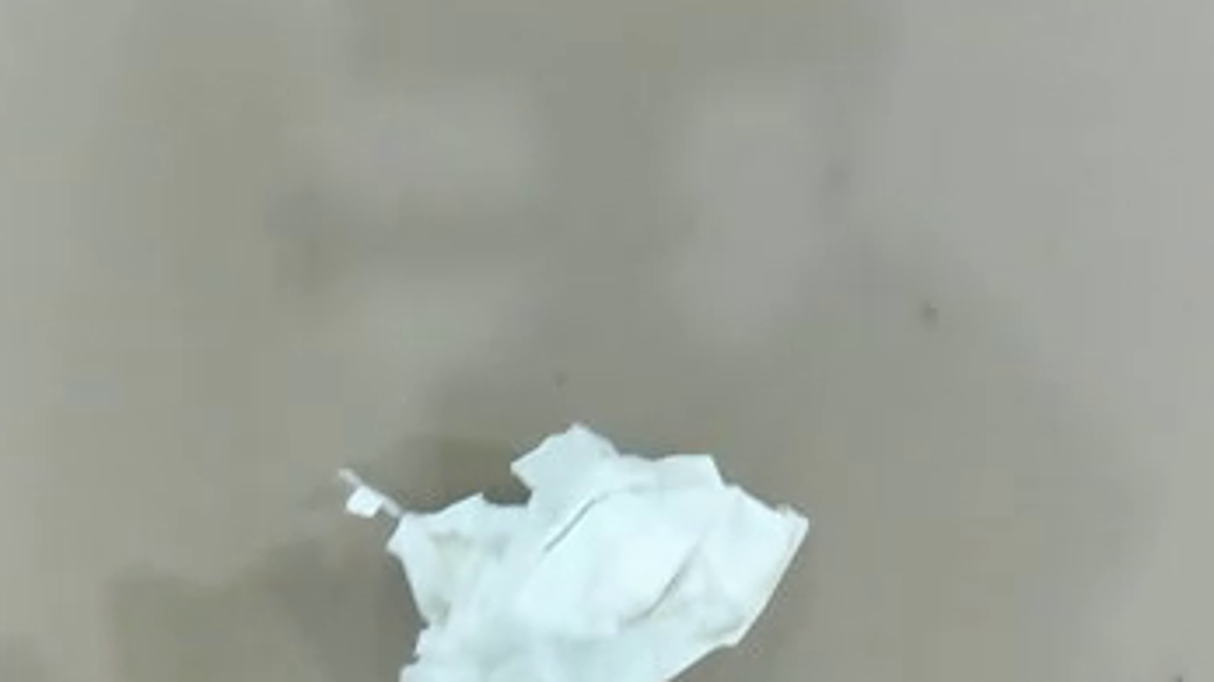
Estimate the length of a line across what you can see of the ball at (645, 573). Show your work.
Real size ≈ 5.8 cm
Endpoints: (419, 639), (806, 527)
Size in pixels = √((806 - 419)² + (639 - 527)²) = 403 px
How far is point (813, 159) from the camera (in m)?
0.185
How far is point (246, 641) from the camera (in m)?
0.192
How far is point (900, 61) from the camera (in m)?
0.183
